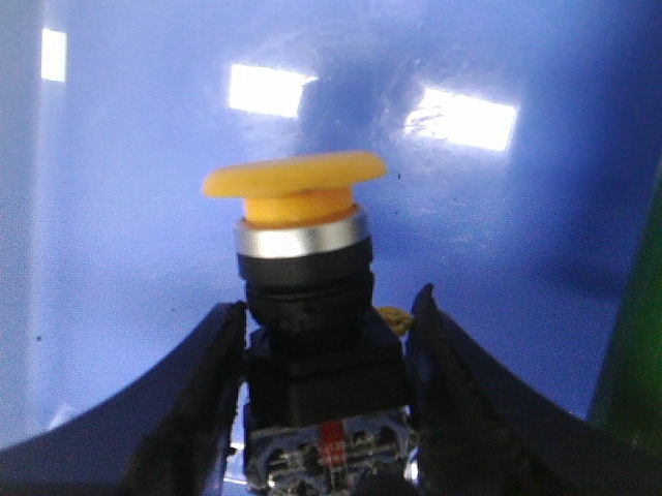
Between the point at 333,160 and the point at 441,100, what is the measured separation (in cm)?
6.1

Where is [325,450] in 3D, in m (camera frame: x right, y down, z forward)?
(-0.001, 0.048, 0.109)

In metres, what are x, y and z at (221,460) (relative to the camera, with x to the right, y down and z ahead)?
(-0.022, 0.047, 0.103)

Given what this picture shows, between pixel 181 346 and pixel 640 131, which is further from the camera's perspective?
pixel 640 131

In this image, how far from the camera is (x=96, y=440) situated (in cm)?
6.7

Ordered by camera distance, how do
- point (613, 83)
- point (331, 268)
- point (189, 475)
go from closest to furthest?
1. point (189, 475)
2. point (331, 268)
3. point (613, 83)

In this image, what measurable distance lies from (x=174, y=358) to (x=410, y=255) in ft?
0.316

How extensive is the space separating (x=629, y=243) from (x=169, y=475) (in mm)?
149

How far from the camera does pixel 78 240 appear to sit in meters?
0.179

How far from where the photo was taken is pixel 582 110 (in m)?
0.154

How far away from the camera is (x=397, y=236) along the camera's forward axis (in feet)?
0.554

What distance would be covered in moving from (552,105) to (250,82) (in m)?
0.094

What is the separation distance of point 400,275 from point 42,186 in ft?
0.408

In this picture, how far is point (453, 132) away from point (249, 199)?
77 millimetres

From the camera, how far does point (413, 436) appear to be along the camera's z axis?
11.3cm

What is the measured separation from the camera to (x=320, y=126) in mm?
164

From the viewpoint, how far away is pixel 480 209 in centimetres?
16.4

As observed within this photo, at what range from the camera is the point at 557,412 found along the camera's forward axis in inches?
2.99

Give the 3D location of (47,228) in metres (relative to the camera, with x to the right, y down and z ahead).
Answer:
(-0.098, 0.001, 0.177)

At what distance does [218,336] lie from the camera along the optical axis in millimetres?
102

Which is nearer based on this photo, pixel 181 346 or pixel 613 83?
pixel 181 346

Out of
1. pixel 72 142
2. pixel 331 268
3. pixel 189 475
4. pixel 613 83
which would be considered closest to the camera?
pixel 189 475
